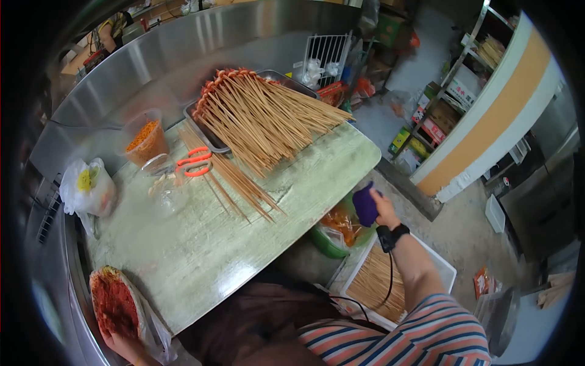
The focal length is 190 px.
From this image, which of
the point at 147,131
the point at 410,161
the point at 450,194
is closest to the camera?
the point at 147,131

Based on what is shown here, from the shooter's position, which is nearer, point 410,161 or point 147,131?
point 147,131

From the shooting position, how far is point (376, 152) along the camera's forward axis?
0.54 metres

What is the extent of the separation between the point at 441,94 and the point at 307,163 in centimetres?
112.3

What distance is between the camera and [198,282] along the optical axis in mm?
323

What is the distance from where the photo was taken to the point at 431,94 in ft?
4.64

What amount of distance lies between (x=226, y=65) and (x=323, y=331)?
0.90m

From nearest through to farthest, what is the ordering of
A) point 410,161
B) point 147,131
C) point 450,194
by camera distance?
point 147,131 < point 450,194 < point 410,161

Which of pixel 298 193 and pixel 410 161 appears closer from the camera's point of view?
pixel 298 193

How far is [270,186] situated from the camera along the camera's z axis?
17.40 inches

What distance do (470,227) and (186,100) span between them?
6.800 ft

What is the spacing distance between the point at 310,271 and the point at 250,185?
63.1 cm

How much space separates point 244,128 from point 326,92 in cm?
67.8

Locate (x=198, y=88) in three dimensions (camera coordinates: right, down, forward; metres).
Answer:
(-0.382, -0.390, 0.539)

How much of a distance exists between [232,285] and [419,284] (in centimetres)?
39.0

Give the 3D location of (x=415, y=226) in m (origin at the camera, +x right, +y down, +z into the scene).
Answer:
(0.752, 0.215, 1.060)

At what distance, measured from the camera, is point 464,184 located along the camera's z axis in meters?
0.87

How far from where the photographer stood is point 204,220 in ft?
1.26

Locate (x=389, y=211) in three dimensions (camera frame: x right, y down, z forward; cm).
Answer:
(25.6, 5.1, 50.1)

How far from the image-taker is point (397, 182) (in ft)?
3.92

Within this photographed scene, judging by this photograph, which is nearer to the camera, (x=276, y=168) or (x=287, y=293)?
(x=287, y=293)

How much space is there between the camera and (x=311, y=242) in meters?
0.88

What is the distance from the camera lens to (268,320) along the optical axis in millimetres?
325
